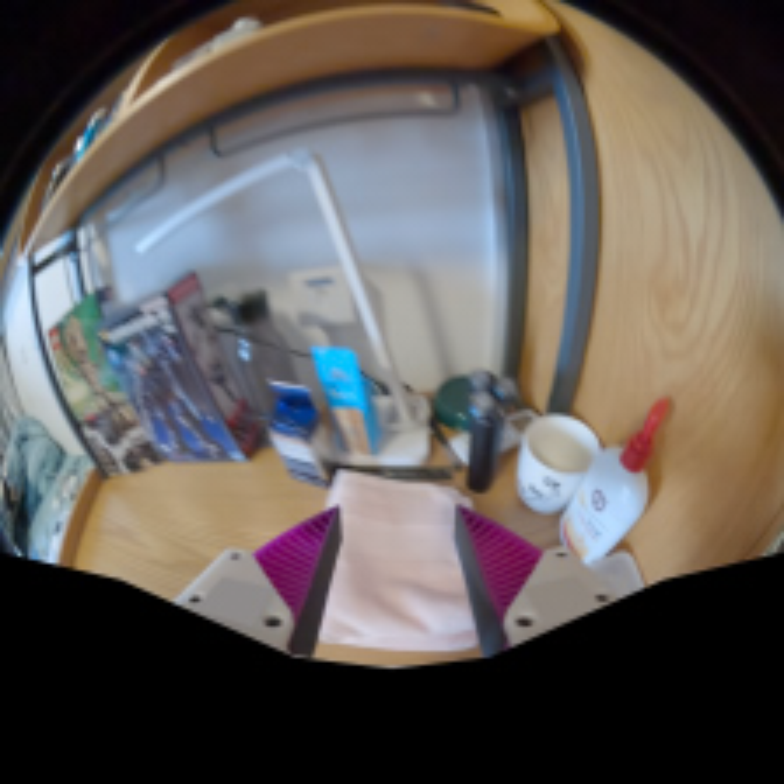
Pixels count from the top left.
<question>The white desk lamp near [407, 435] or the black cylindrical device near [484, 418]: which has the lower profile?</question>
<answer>the black cylindrical device</answer>
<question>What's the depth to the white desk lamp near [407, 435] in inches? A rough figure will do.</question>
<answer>17 inches</answer>
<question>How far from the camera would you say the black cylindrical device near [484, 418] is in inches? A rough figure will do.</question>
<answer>12 inches</answer>
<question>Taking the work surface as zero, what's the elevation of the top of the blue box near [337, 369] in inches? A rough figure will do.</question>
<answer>7 inches</answer>
